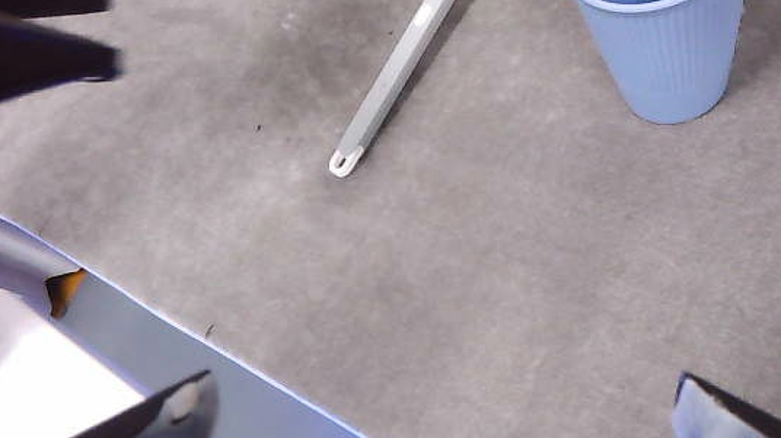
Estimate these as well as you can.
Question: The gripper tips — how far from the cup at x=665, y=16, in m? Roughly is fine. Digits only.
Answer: 0.21

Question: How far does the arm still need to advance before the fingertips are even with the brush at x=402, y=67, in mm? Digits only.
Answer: 350

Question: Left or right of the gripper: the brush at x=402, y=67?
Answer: left

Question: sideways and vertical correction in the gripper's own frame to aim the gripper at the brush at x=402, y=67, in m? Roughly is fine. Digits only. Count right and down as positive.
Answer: (-0.03, -0.03)

